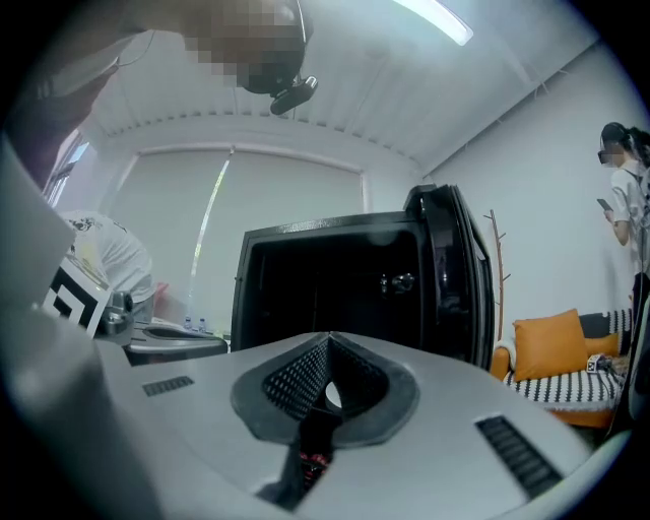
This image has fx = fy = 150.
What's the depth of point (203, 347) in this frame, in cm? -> Maybe 10.7 cm.
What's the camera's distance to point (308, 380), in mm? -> Close to 80 mm.
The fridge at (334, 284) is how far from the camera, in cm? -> The depth is 53.2 cm.
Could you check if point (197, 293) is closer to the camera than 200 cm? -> yes
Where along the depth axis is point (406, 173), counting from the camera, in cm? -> 198.0 cm from the camera.
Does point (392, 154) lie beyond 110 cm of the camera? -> yes
